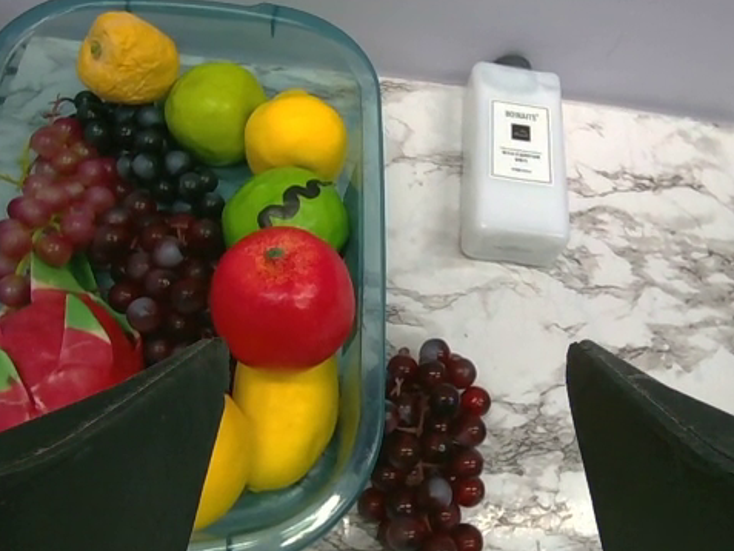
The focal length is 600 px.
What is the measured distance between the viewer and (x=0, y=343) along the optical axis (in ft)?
1.032

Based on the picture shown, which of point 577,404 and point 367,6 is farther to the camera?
point 367,6

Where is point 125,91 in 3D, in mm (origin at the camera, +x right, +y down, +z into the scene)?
(-159, -122, 414)

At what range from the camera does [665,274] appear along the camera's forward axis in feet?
1.547

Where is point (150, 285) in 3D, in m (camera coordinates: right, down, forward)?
(-0.130, 0.006, 0.375)

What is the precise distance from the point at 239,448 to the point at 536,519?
0.205 metres

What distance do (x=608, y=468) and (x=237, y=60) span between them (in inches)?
16.67

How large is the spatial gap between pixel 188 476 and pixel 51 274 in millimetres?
292

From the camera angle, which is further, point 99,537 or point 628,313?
point 628,313

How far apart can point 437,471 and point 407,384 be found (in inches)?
2.28

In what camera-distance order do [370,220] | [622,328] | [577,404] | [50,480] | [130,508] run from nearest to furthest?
[50,480] → [130,508] → [577,404] → [370,220] → [622,328]

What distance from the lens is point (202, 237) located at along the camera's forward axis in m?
0.392

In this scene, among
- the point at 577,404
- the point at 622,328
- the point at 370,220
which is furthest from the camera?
the point at 622,328

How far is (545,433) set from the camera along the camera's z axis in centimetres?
41.1

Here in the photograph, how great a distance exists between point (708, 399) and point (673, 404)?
399mm

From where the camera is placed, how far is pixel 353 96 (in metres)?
0.424

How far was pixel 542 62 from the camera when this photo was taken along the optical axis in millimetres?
509

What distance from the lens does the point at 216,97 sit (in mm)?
422

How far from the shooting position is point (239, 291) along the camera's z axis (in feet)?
1.010

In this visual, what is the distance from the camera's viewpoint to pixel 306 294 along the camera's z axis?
0.307 m

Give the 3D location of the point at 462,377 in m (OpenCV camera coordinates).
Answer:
(0.062, 0.066, 0.383)

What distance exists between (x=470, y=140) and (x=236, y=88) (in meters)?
0.177

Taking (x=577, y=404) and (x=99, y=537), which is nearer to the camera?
(x=99, y=537)
